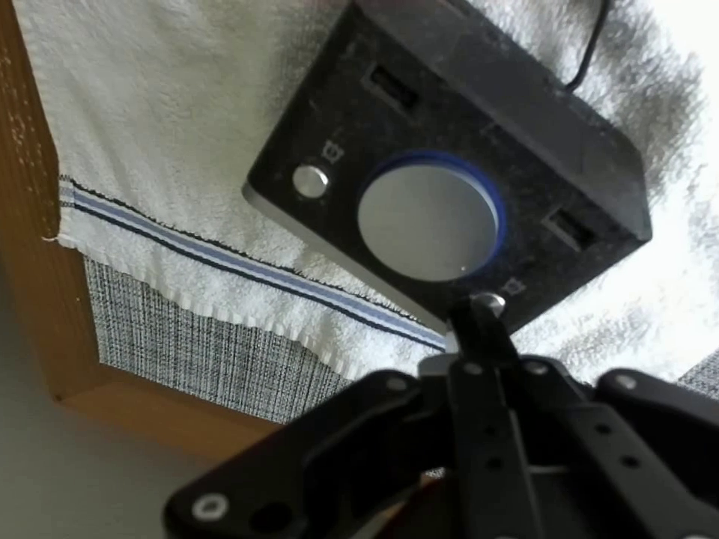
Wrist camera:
Query: From where this photo was taken, how far away is the spot at 583,335?
1. 6.3 centimetres
2. 3.2 centimetres
3. 24.7 centimetres
4. 12.5 centimetres
Result: 3.
Query: Estimate how far from the lens the spot at 400,195 is.
1. 24.4 centimetres
2. 8.7 centimetres
3. 5.2 centimetres
4. 14.5 centimetres
Result: 4.
Query: the depth at the spot at 490,154?
1. 13.6 centimetres
2. 37.5 centimetres
3. 22.6 centimetres
Result: 1.
Query: The spot at 681,309 and the spot at 353,260: which is further from the camera?
1. the spot at 353,260
2. the spot at 681,309
Result: 2.
Query: Give the depth of the spot at 584,22 relative to the camera.
1. 9.9 centimetres
2. 16.6 centimetres
Result: 2.
Query: Estimate the real-world distance between the spot at 1,245 and the spot at 400,195.
1. 47.7 centimetres
2. 27.7 centimetres
3. 82.1 centimetres
4. 141.2 centimetres
Result: 2.
Query: What's the distance between the spot at 583,335 and the spot at 353,260?
1. 13.4 centimetres
2. 6.5 centimetres
3. 1.5 centimetres
4. 3.1 centimetres
Result: 1.
